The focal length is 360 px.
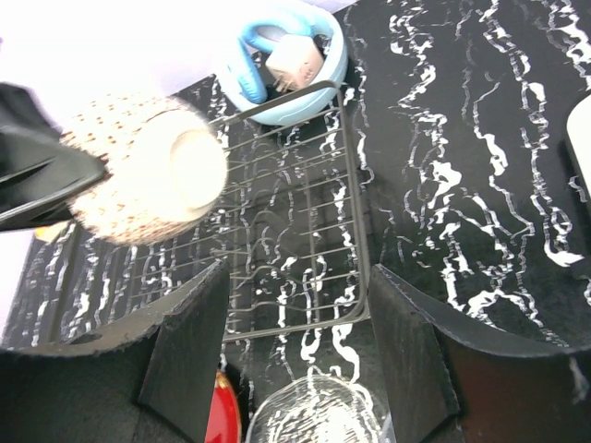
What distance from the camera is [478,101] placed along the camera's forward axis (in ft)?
1.347

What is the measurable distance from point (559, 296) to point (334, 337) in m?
0.211

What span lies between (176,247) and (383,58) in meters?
0.411

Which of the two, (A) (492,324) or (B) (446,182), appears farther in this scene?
(B) (446,182)

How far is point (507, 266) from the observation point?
1.099 ft

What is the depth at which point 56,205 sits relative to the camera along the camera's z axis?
0.760 ft

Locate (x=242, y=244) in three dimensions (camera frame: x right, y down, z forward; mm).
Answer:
(-78, 25, 497)

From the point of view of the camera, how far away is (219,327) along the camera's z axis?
13.2 cm

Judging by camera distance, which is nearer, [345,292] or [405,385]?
[405,385]

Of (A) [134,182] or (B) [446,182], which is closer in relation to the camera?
(A) [134,182]

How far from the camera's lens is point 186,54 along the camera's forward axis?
2.152 ft

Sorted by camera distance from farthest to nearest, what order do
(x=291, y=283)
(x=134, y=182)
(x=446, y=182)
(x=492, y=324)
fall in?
(x=291, y=283)
(x=446, y=182)
(x=492, y=324)
(x=134, y=182)

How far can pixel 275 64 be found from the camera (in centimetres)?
51.8

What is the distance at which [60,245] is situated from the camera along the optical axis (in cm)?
72.2

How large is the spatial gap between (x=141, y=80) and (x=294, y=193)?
0.443 m

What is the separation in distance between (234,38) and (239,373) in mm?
469

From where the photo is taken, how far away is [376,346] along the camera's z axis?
364 millimetres

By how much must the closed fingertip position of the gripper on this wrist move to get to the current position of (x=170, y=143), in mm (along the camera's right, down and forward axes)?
(-78, -70, 74)

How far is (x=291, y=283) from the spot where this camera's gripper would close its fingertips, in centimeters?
29.3

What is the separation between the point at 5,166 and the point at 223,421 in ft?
1.084

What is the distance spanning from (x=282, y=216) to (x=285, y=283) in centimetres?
9.3

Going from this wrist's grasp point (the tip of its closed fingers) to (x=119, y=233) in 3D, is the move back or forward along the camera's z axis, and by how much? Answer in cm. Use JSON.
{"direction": "forward", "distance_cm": 8.6}

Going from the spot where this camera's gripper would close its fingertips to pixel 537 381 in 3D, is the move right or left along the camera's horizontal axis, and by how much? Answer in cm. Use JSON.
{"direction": "right", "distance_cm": 3.3}

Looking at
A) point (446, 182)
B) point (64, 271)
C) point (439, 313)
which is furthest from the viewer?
point (64, 271)

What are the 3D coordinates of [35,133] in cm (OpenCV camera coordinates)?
(-15.8, -5.5, 21.4)

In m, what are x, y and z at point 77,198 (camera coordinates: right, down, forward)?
(-0.138, -0.017, 0.223)

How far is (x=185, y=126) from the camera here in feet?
0.761
